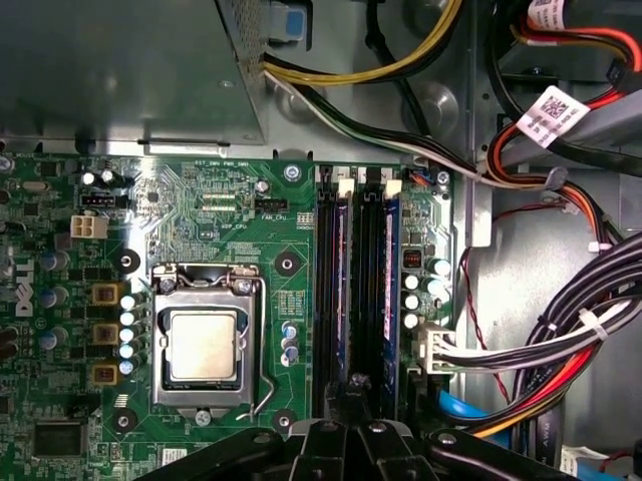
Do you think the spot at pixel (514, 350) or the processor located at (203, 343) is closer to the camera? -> the spot at pixel (514, 350)
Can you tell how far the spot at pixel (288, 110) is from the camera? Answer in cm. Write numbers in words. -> twenty centimetres
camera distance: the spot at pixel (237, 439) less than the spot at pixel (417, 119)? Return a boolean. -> true
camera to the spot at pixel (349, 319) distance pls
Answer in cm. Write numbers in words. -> nineteen centimetres
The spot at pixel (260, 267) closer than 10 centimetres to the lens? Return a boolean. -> false
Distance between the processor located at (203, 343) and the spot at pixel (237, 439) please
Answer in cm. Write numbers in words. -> nine centimetres
